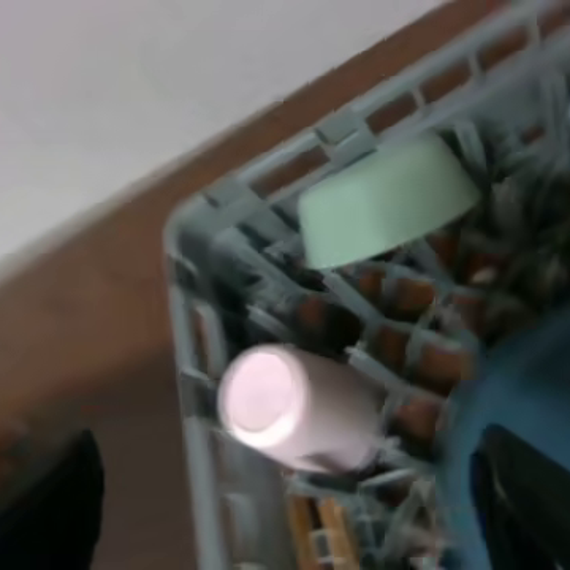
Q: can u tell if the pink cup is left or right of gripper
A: Confirmed: right.
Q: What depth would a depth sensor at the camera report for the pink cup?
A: Roughly 10.6 in.
